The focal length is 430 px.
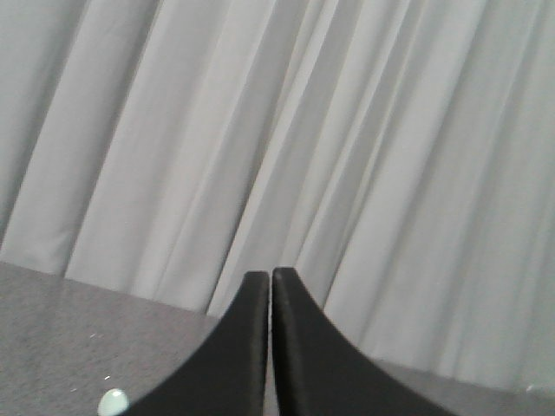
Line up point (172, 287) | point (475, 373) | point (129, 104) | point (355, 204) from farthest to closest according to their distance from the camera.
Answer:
point (475, 373), point (355, 204), point (172, 287), point (129, 104)

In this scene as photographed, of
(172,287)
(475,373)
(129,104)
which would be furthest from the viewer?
(475,373)

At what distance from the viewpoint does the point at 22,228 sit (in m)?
0.78

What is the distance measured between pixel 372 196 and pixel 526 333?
1.767ft

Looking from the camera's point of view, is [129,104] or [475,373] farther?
[475,373]

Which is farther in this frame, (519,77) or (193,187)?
(519,77)

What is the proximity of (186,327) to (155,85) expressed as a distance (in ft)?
1.46

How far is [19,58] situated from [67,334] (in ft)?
1.57

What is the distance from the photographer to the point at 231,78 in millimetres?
810

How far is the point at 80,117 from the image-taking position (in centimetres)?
77.7

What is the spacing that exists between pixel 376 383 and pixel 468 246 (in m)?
1.00

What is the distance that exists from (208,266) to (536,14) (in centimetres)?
84.5

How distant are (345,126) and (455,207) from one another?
1.017ft

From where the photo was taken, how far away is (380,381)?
6.8 cm

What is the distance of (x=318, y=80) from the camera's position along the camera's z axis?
836 mm

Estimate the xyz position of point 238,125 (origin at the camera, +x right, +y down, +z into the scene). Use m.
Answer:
(-0.054, -0.123, 0.817)

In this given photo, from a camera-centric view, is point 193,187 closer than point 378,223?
Yes

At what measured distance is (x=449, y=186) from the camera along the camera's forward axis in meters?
0.93

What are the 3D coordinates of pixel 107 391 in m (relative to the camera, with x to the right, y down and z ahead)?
(-0.198, 0.251, 0.542)

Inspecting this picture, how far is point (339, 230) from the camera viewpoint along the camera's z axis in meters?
0.90

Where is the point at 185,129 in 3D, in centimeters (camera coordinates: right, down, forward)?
(-15.5, -11.5, 81.6)

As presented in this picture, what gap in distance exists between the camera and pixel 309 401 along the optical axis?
62 millimetres

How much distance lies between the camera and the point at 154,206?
830mm
